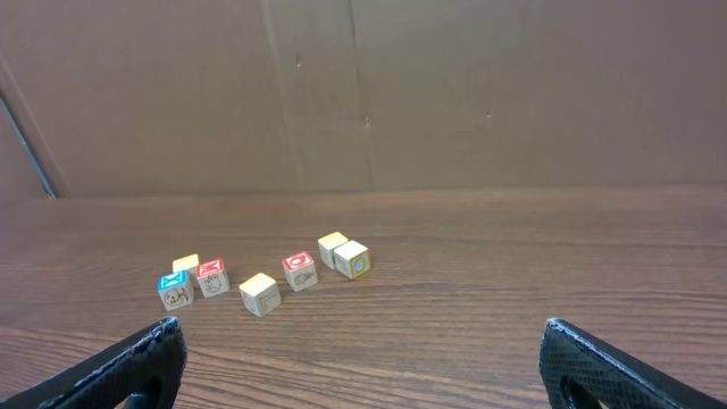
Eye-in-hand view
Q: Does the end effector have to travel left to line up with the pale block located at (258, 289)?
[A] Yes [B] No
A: [A]
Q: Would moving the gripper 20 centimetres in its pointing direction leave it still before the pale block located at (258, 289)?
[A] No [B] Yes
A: [B]
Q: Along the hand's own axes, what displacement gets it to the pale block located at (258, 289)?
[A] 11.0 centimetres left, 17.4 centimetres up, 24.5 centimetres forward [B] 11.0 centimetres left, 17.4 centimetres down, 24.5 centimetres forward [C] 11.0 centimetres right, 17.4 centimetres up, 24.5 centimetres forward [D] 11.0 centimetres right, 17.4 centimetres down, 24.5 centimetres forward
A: [B]
